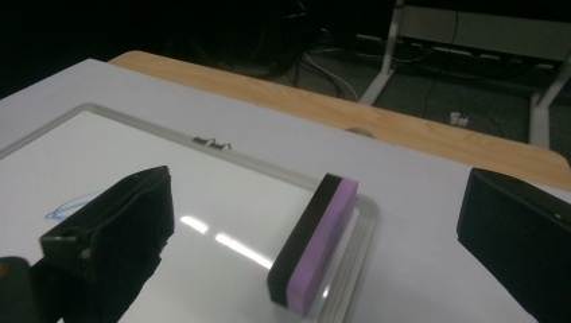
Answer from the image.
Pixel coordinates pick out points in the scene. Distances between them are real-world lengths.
(1) Measure the point at (474,30) to the point at (465,93), straight line. Reply in plain English.
Solution: Around 346 millimetres, point to point.
(2) between the point at (288,268) and the point at (465,93) which is further from camera
Reply in plain English.
Solution: The point at (465,93) is further.
(3) Ranking the point at (201,291) and the point at (24,178) by distance from the camera, which comes out farther? Reply in plain English.
Solution: Farther: the point at (24,178)
(4) distance from camera to the point at (27,207)? Reply in plain English.
Solution: It's about 305 millimetres away.
(5) Can you tell how much farther the camera is from the point at (474,30) than from the point at (202,156)? Reply in plain English.
Solution: I'd say 1024 millimetres.
(6) Estimate, in the real 3D scene, the distance from the point at (288,268) to the point at (27,207). Reply in plain English.
Solution: The distance is about 295 millimetres.
